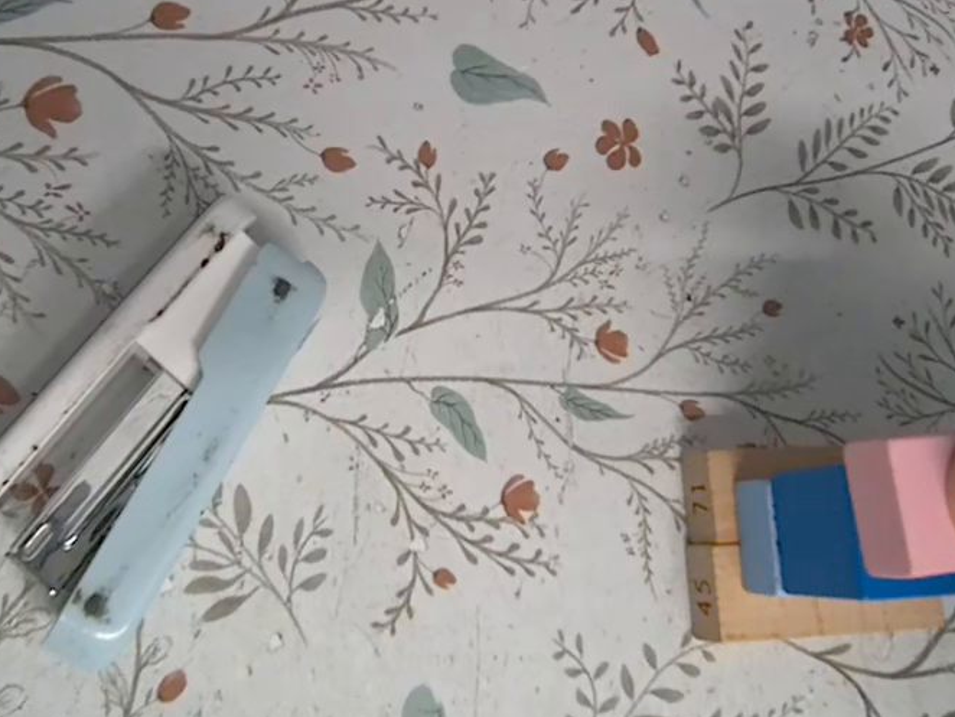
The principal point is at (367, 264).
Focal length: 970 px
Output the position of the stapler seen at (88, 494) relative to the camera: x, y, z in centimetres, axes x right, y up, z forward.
(-6.5, -4.7, 22.2)
